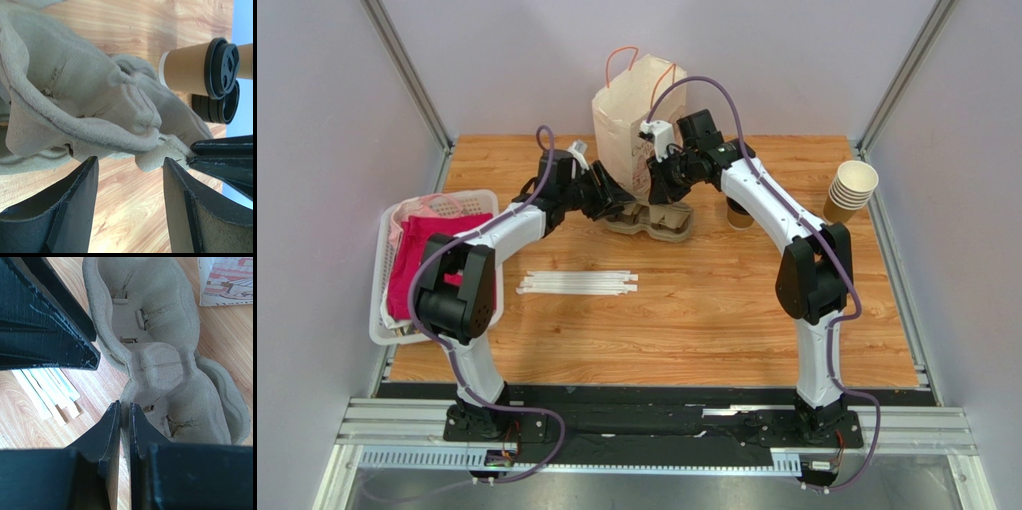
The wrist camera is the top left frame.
Straight-line distance, the takeout coffee at (193, 68) to point (7, 187): twenty-eight centimetres.
The depth of the takeout coffee at (193, 68) is thirty-five centimetres.
Of point (59, 222) and point (137, 77), the more distant from the viewpoint is point (137, 77).
Point (77, 105) lies at roughly nineteen centimetres from the camera.
From point (144, 242) to point (77, 105) it is thirty-three centimetres.
The camera sees point (188, 204) at a depth of eight centimetres.
